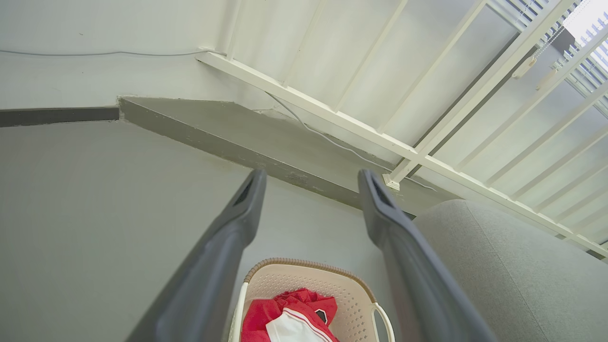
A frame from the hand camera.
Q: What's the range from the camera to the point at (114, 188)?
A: Depth: 53.2 cm.
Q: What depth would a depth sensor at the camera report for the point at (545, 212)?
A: Close to 106.3 cm.
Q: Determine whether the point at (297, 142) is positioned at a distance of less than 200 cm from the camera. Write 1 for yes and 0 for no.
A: 1
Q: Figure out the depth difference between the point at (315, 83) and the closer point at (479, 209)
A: Roughly 38.0 cm.
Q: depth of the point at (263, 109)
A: The camera is 98.1 cm from the point at (263, 109).
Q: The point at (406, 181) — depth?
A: 110.4 cm.
